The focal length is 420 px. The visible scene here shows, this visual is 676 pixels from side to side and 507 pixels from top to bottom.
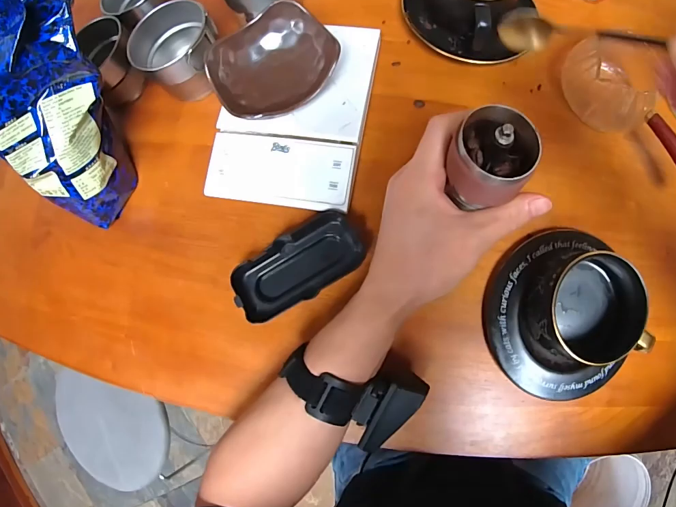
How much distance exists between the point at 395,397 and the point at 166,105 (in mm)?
362

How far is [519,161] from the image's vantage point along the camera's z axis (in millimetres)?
236

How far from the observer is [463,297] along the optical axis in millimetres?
342

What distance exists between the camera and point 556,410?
0.319 metres

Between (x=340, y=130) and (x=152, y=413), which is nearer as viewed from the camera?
(x=340, y=130)

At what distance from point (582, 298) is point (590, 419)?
11.8 centimetres

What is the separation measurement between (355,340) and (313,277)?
89mm

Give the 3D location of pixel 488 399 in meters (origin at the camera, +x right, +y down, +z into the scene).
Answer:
(0.126, 0.126, 0.328)

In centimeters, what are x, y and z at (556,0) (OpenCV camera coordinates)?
(24.3, -29.2, 36.8)

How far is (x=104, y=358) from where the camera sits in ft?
1.227

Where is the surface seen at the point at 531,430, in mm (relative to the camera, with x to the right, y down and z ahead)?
(169, 160, 320)

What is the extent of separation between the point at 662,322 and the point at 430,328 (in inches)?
9.31

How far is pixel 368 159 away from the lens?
1.206 feet

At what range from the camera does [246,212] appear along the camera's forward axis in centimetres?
37.4

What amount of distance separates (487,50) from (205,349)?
0.385 metres

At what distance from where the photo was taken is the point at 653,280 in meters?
0.320

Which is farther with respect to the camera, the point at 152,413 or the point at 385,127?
the point at 152,413

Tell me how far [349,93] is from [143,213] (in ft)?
0.759

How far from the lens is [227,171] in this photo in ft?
1.165

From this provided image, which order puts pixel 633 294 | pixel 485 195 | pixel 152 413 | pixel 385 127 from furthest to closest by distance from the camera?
1. pixel 152 413
2. pixel 385 127
3. pixel 633 294
4. pixel 485 195

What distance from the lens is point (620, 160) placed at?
0.337 metres

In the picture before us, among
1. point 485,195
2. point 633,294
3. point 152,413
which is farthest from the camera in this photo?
point 152,413
